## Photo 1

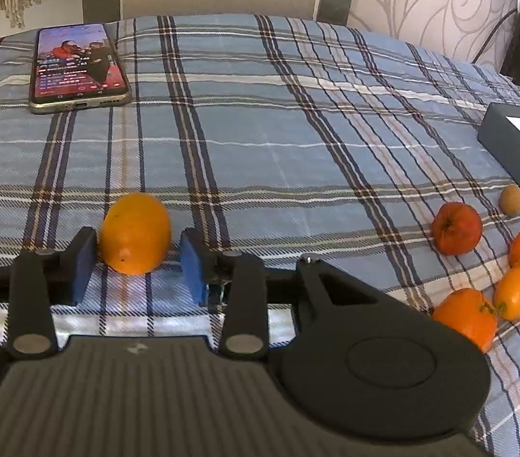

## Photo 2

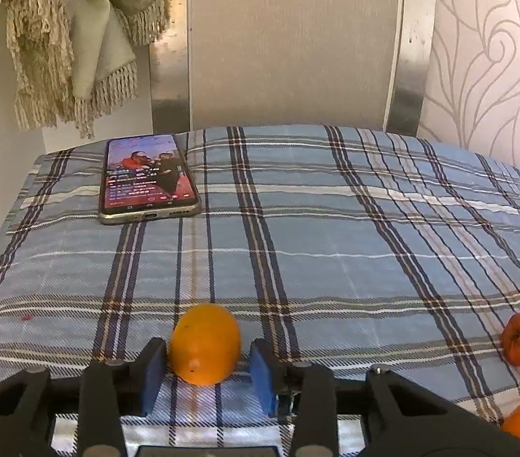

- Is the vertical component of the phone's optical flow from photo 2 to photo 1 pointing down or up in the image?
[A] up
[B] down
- [A]
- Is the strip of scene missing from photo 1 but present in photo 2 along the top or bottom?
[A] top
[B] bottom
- [A]
